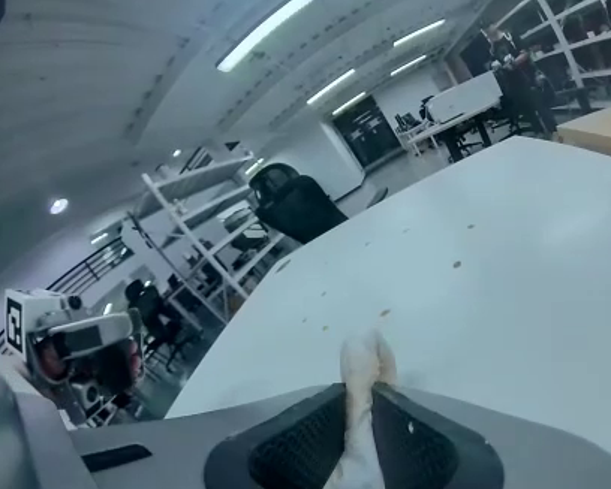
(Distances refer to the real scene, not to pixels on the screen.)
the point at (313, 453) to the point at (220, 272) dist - 231 centimetres
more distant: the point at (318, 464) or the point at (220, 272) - The point at (220, 272)
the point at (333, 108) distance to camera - 548 centimetres
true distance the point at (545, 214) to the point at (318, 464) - 28 centimetres
